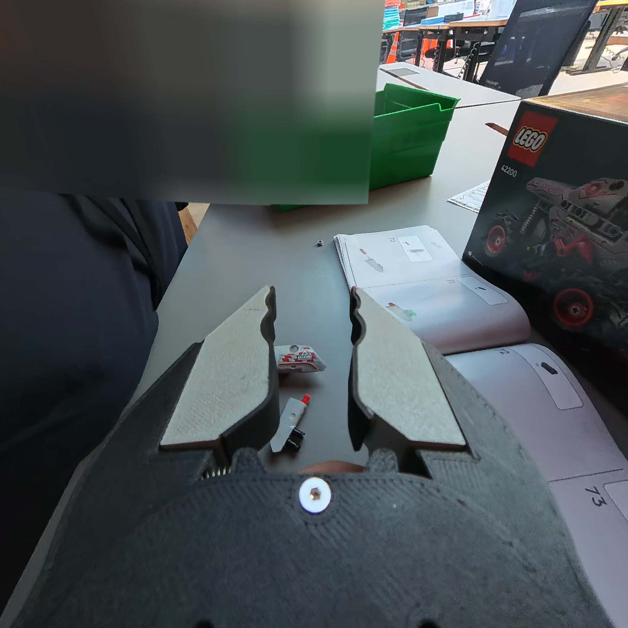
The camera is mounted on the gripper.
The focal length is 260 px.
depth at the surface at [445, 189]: 40.8 cm
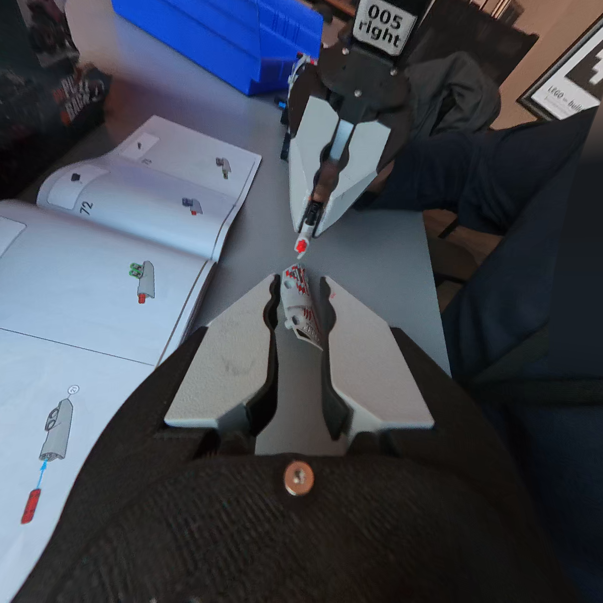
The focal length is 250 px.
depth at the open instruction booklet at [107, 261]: 15.9 cm
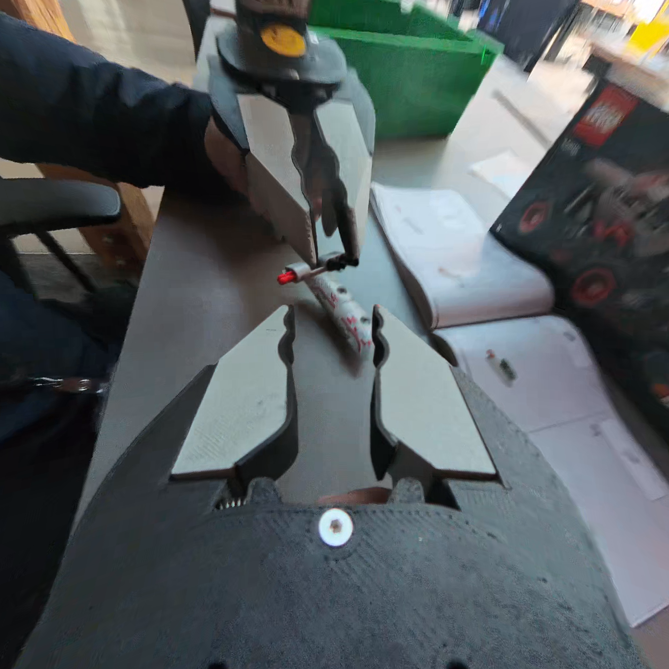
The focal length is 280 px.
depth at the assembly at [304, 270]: 13.2 cm
